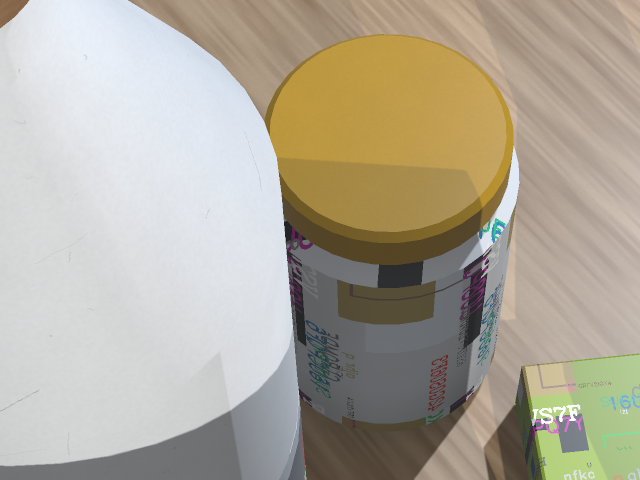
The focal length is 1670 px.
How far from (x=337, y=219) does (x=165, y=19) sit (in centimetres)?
20.3

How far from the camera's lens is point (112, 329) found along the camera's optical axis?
0.821 ft

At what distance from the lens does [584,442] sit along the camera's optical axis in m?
0.477

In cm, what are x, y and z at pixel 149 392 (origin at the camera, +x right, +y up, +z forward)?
(-2.6, -2.4, 25.8)

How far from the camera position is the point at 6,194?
234 millimetres

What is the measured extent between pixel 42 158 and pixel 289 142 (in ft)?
0.637

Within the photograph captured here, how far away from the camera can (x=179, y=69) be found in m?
0.261

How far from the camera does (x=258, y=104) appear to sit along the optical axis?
573 mm

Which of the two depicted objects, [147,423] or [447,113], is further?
[447,113]

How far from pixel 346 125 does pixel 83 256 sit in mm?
191

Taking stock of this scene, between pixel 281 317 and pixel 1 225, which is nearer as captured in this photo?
pixel 1 225

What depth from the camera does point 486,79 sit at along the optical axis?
433 mm

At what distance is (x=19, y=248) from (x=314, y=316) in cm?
21.9

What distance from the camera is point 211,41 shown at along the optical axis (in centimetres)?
58.7

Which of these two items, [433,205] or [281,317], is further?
[433,205]

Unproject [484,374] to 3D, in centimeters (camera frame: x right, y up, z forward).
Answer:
(5.0, -4.1, 50.9)

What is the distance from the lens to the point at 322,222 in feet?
1.357

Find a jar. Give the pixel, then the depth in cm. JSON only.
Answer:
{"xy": [393, 226], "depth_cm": 41.1}
